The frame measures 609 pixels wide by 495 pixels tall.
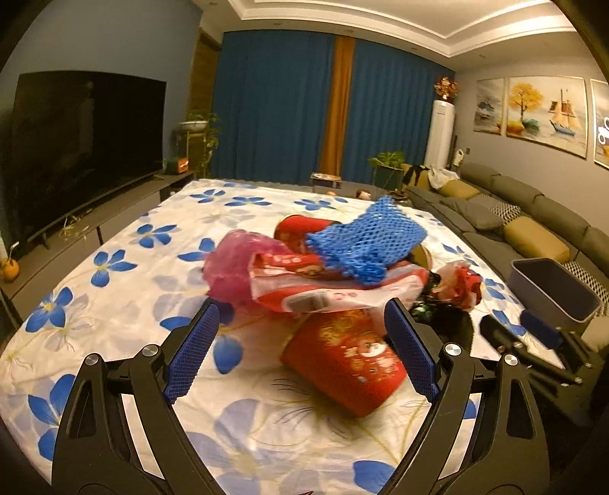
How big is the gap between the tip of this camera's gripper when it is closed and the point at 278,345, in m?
0.10

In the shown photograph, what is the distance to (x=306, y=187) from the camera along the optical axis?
3288mm

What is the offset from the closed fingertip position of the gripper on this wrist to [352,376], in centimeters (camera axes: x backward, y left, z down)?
(-0.4, -3.4, 5.5)

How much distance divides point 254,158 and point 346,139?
1.39 meters

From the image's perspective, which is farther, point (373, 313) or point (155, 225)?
point (155, 225)

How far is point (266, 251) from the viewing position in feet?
0.70

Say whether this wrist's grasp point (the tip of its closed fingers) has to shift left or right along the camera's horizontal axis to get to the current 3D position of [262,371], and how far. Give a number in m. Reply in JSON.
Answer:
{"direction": "left", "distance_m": 0.034}

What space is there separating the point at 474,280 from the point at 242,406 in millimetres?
274

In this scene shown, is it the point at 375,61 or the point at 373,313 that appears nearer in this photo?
the point at 373,313

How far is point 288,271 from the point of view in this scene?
188 mm

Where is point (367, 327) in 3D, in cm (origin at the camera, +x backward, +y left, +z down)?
(-15.5, -4.7, 6.1)

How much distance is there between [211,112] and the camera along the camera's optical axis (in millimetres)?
2928

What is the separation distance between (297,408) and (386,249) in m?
0.16

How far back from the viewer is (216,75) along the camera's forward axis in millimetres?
2657

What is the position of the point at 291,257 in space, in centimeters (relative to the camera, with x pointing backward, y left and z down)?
(-21.2, 1.0, 1.3)

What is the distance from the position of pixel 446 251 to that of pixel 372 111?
10.484 ft

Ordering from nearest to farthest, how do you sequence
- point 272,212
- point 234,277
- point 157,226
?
point 234,277, point 157,226, point 272,212

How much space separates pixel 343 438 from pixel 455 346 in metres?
0.13

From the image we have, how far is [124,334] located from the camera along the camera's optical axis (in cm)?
17.6

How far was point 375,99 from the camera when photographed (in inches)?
110.30

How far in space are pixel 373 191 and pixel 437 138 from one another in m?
2.31

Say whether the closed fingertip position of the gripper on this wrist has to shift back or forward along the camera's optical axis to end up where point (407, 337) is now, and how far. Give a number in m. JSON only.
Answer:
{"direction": "back", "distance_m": 0.047}

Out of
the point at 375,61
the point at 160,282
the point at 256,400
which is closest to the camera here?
the point at 256,400

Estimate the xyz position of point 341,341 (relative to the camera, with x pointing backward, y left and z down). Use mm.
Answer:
(-148, -27, 68)

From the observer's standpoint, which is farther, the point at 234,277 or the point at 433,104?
the point at 433,104

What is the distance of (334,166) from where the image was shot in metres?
3.28

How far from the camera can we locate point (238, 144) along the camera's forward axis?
316.2cm
